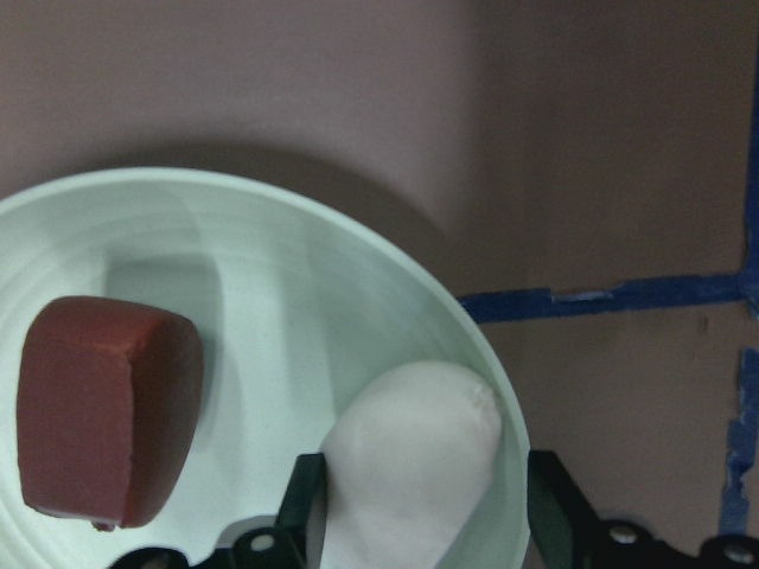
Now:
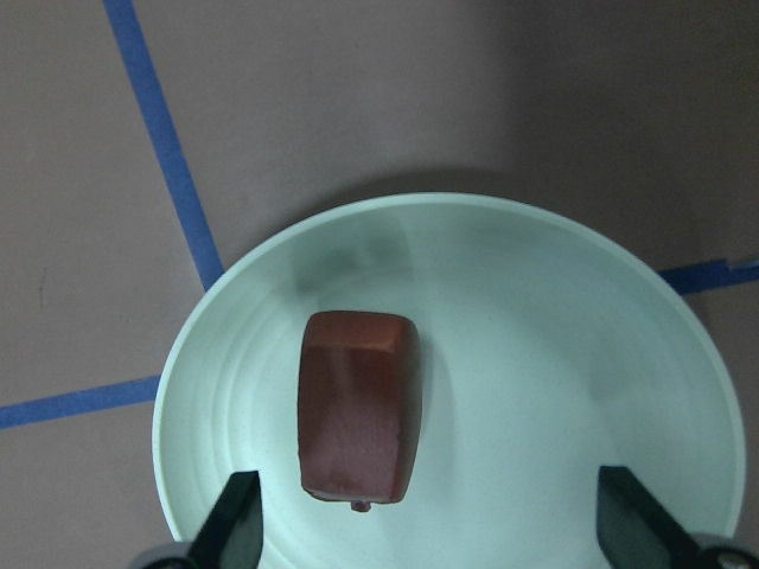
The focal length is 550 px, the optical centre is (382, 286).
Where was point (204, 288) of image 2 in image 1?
out of view
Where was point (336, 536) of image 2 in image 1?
[106, 545]
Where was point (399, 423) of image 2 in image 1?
[134, 440]
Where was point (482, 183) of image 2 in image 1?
[291, 167]
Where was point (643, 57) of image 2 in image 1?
[480, 49]
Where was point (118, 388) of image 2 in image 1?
out of view
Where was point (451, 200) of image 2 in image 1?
[225, 183]
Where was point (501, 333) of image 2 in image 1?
[300, 341]
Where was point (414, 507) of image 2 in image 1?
[195, 522]
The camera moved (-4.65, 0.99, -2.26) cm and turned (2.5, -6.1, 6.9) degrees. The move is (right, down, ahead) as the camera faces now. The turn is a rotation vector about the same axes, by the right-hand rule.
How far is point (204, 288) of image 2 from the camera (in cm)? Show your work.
Match in image 1: out of view, so can't triangulate
Estimated depth ≈ 20.7 cm
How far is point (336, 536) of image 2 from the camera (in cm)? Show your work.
Match in image 1: (106, 545)
Lens distortion: small
Without the rotation = (106, 545) rotated by (-2.5, 6.1, -6.9) degrees = (204, 590)
Shift in x = 204 - 336 = -132 px
Pixels from centre = 204 - 382 = -178 px
Depth = (focal length × move right - pixels from centre × move ahead) / shift = (550 × (-4.65) - (-178) × (-2.26)) / (-132) = (-2557.5 - 402.28) / (-132) = -2959.78 / (-132) = 22.4 cm
